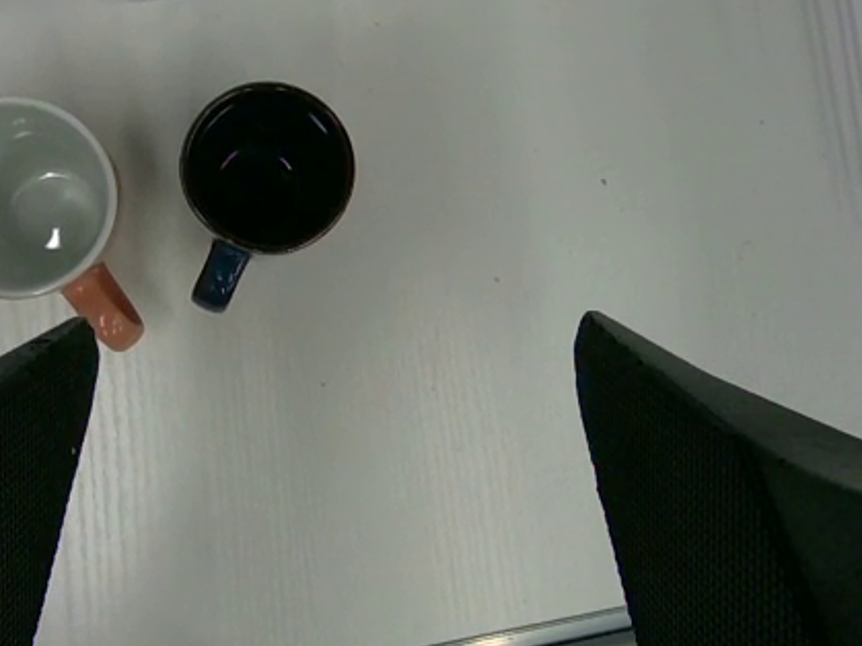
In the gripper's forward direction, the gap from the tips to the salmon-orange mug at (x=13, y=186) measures 15 cm.
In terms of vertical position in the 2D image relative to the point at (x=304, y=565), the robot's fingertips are further up.
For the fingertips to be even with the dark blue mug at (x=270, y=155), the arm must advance 17 cm.
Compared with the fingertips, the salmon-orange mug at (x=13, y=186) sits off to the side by 14 cm to the left.
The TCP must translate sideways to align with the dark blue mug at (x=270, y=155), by 3 cm to the left.
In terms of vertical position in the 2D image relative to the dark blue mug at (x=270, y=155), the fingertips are further down.
